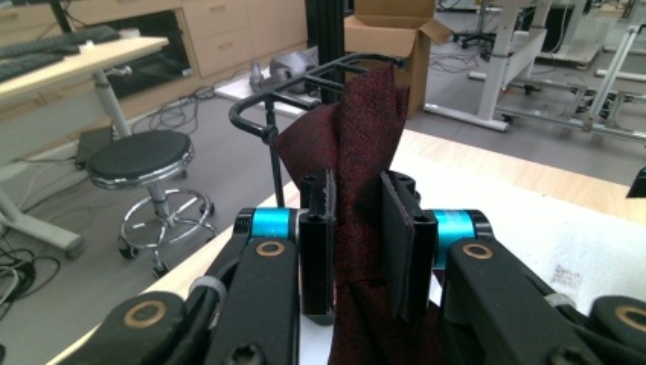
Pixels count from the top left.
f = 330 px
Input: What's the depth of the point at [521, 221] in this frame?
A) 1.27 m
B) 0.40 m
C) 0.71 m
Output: B
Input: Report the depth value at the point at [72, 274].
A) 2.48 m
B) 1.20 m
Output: B
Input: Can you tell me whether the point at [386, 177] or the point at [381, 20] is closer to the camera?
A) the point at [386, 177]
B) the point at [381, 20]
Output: A
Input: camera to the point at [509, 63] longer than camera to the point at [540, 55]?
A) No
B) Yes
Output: A
